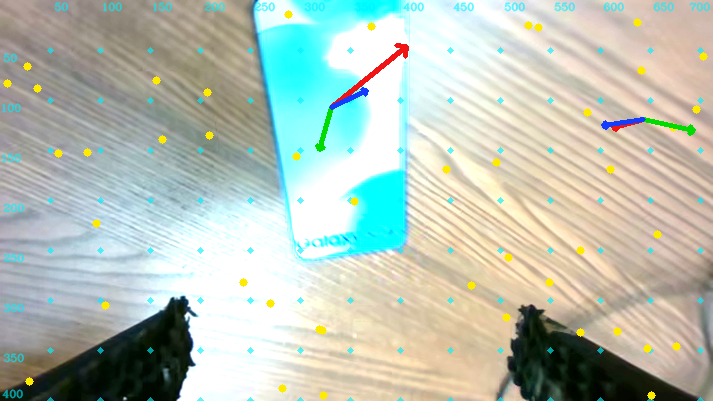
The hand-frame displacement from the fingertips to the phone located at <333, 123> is 13mm left, 22mm up and 133mm forward.
